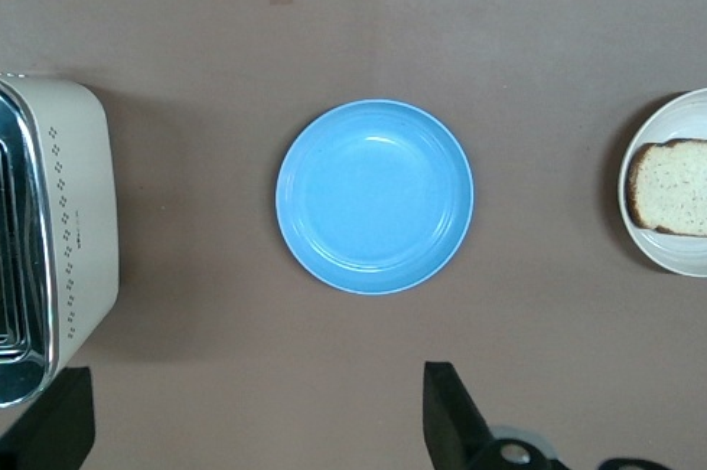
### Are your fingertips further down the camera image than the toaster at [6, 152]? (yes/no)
Yes

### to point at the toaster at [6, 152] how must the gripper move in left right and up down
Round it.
Left 19 centimetres, then up 5 centimetres

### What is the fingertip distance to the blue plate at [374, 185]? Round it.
42 centimetres

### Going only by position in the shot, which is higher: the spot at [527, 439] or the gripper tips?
The gripper tips

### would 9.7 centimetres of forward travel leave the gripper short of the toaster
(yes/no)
Yes

